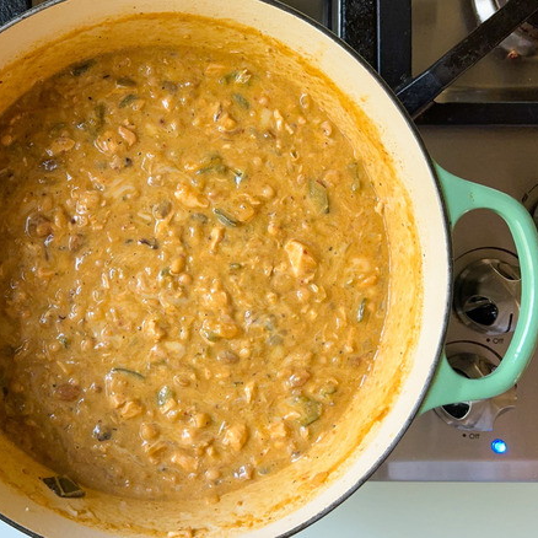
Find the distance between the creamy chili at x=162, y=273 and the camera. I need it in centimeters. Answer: Around 51.2 centimeters.
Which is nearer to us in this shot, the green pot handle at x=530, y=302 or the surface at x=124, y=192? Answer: The green pot handle at x=530, y=302.
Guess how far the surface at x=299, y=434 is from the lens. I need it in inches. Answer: Around 20.7 inches.
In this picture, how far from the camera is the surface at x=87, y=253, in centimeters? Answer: Around 51.5 centimeters.
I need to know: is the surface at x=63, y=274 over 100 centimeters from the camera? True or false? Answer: False.
